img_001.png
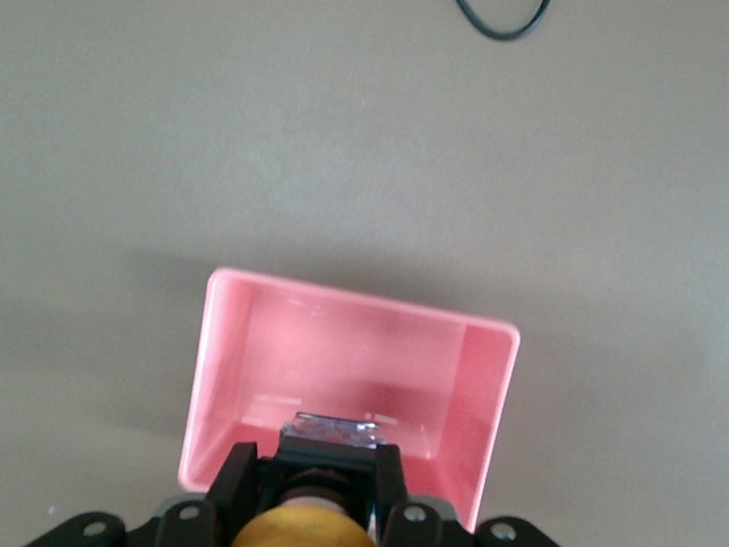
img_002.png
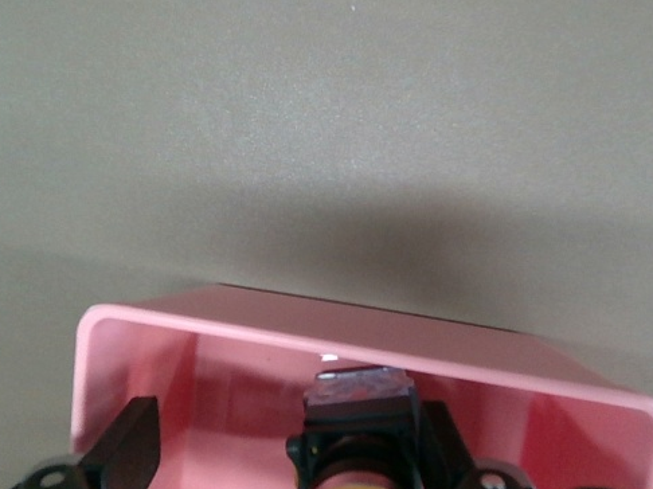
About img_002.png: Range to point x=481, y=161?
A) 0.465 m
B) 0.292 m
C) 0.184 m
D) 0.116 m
C) 0.184 m

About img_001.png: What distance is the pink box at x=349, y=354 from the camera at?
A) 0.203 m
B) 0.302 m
B) 0.302 m

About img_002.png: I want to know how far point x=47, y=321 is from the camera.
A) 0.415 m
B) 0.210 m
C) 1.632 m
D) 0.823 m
B) 0.210 m

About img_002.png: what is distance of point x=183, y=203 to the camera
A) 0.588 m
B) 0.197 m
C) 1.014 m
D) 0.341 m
B) 0.197 m

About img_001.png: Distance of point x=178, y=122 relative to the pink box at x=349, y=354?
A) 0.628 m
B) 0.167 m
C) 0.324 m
B) 0.167 m

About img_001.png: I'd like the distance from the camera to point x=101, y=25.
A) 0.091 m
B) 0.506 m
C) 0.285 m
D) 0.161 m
C) 0.285 m

